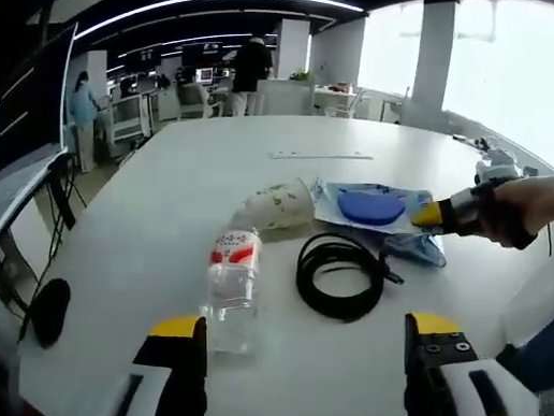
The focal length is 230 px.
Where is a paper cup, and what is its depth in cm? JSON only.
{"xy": [278, 206], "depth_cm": 29.4}
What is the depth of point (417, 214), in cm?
31.9
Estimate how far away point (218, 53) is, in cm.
253.3
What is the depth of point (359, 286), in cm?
25.5
